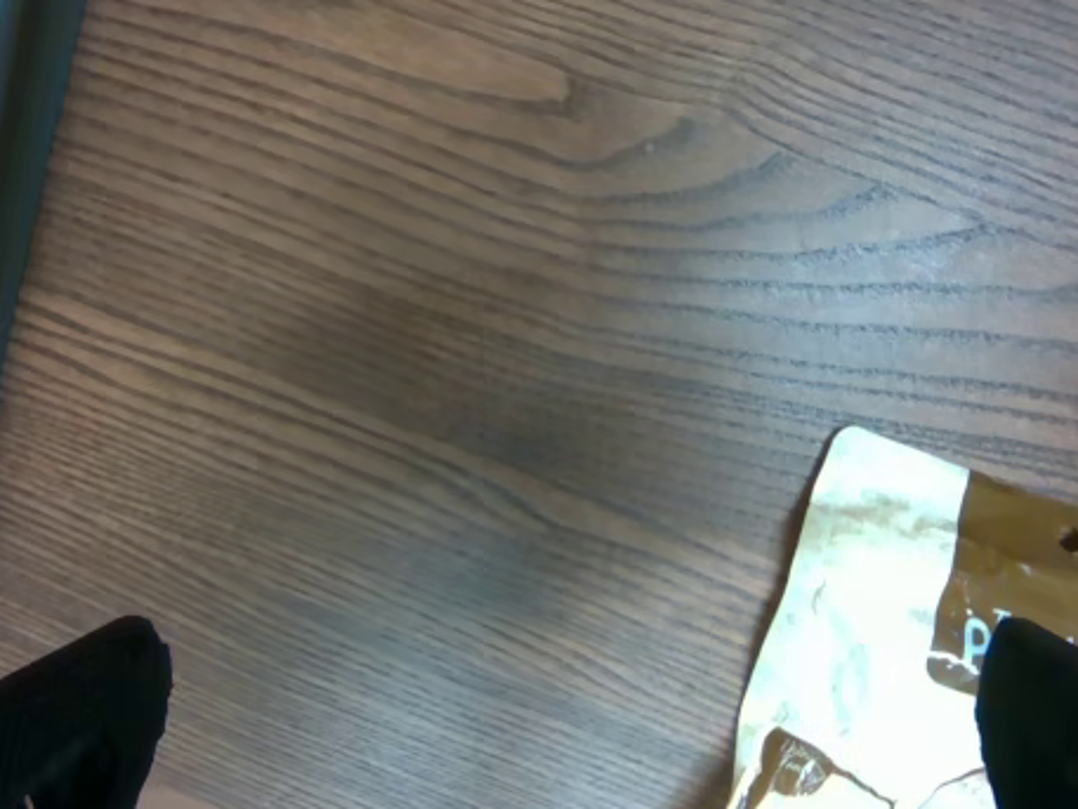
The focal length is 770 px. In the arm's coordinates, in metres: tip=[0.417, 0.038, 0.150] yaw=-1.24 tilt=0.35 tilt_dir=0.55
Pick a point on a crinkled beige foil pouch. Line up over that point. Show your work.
Crinkled beige foil pouch: at (940, 553)
Where the gripper would land: (599, 441)
Error right in the image ≈ 0.110 m
Error up in the image ≈ -0.034 m
Image right, in the arm's axes = (cos(yaw), sin(yaw)) = (cos(-1.24), sin(-1.24)) = (0.325, -0.946)
Image up, in the arm's axes = (-sin(yaw), cos(yaw)) = (0.946, 0.325)
Move = error right * image right + error up * image up = 0.110 * (0.325, -0.946) + (-0.034) * (0.946, 0.325) = (0.004, -0.115) m
Target = tip + move = (0.417, 0.038) + (0.004, -0.115) = (0.421, -0.077) m
Length of the move = sqrt(0.004^2 + (-0.115)^2) = 0.115 m
Lined up to begin with (within 0.02 m)? 0.115 >= 0.02, so no
